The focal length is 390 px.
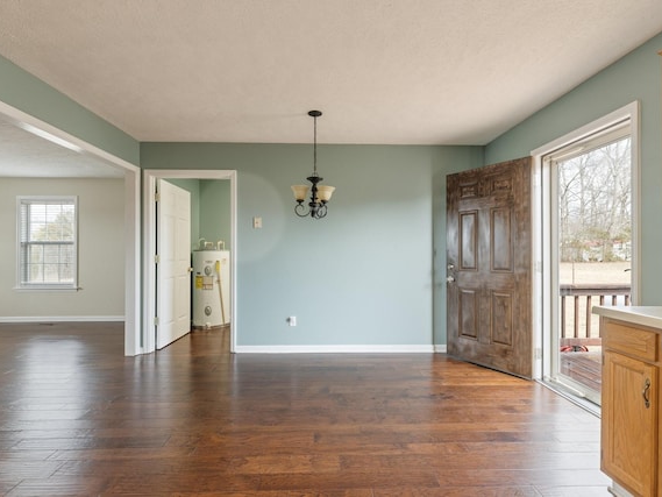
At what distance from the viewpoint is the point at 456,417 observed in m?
2.72

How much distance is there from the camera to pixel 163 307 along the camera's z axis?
472cm

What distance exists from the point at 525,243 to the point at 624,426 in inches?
81.3

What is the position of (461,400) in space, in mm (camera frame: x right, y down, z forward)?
(1007, 1179, 3023)

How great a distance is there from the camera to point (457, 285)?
428 cm

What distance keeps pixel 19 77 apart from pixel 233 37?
1579mm

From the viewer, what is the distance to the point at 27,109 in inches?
106

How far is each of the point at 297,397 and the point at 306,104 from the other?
2.42 meters

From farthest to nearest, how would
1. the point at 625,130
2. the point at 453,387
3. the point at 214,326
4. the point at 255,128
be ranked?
the point at 214,326 > the point at 255,128 > the point at 453,387 > the point at 625,130

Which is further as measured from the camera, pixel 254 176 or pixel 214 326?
pixel 214 326

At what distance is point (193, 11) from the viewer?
6.67 ft

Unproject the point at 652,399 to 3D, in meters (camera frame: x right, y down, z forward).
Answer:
(1.32, 0.62, 1.61)

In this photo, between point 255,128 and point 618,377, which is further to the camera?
point 255,128

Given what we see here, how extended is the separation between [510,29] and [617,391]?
77.1 inches

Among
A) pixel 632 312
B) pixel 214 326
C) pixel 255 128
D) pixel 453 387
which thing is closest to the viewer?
pixel 632 312

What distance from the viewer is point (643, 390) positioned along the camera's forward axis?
5.43 ft

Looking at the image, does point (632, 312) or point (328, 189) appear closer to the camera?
point (632, 312)

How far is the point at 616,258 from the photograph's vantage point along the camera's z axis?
9.70 ft

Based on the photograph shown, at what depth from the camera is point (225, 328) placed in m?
5.89

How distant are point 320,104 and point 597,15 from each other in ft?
6.37

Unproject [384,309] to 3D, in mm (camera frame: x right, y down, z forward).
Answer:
(621, 703, 4536)

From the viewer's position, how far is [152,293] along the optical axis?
4.52 meters

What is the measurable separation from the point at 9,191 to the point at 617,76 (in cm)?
819
